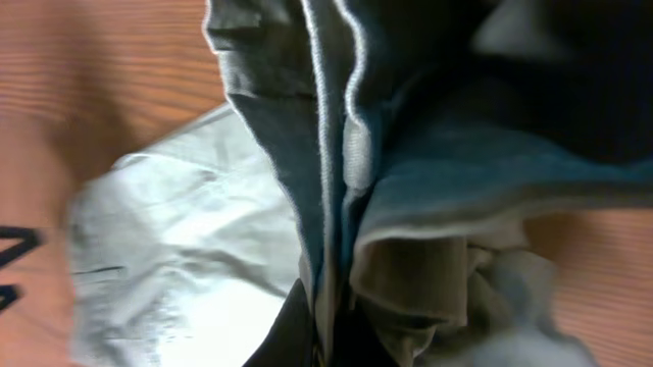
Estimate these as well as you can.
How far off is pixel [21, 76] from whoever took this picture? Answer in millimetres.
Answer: Somewhere near 397 mm.
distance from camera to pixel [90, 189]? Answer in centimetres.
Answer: Looks like 35.7 cm.
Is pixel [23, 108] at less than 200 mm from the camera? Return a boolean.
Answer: false
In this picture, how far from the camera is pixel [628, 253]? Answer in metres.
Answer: Looks like 0.205 m.
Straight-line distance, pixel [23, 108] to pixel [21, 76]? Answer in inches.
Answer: Looks like 1.5 in.
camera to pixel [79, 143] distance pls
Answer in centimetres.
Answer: The camera is 36.7 cm from pixel [79, 143].
